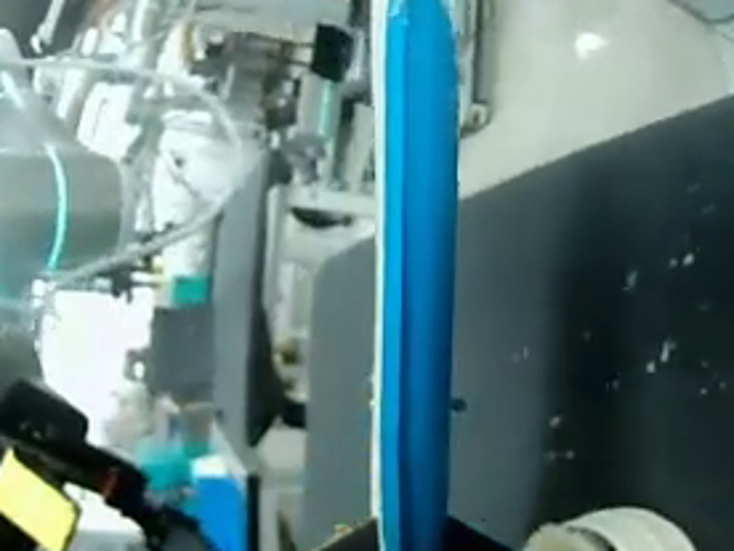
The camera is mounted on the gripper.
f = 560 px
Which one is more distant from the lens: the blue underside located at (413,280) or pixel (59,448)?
Pixel (59,448).

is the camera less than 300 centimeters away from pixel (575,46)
yes

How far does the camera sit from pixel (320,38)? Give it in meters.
Approximately 2.254 meters.

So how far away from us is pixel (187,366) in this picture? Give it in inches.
Approximately 85.1 inches.

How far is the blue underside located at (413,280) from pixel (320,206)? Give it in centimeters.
Looks like 131.1 centimeters.

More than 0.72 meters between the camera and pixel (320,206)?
yes

